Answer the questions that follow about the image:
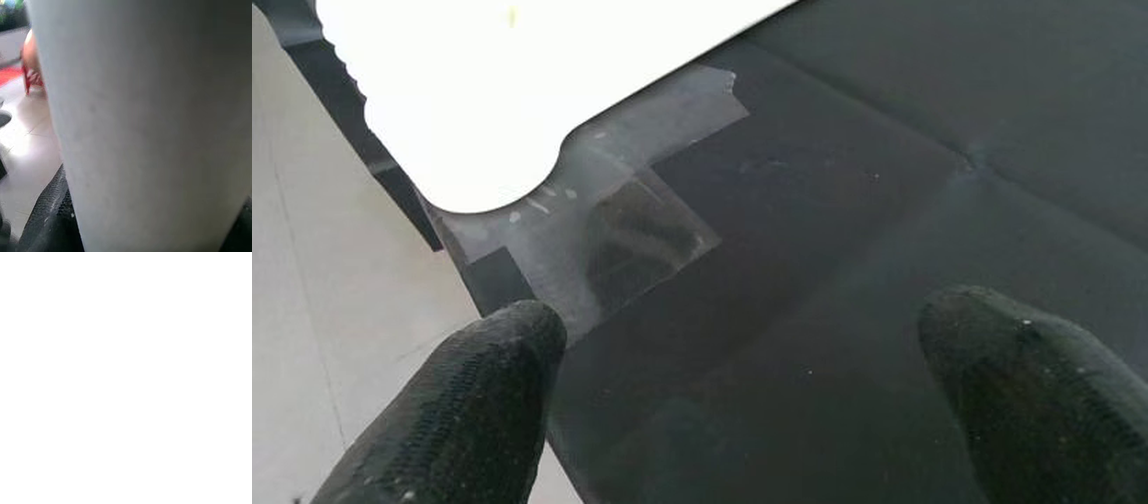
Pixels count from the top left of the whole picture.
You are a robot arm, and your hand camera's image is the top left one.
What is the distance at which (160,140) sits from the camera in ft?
0.162

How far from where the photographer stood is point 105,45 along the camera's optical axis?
0.043 metres

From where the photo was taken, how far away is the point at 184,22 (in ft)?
0.132

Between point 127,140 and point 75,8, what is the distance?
3.0 cm

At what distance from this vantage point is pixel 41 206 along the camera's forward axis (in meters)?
0.063

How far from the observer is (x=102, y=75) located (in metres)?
0.045

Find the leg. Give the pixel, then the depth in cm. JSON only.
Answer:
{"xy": [158, 120], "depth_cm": 4.8}

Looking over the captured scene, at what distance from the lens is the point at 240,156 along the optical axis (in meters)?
0.053

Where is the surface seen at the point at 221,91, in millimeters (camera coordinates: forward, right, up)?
(45, 20, 7)

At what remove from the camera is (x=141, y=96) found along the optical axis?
46 millimetres

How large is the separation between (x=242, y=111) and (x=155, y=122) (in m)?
0.019

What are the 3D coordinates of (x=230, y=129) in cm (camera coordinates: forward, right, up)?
(4.9, 2.3, -0.1)

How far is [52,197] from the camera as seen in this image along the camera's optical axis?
65 mm

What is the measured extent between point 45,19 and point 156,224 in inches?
2.26

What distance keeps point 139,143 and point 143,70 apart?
1.7cm
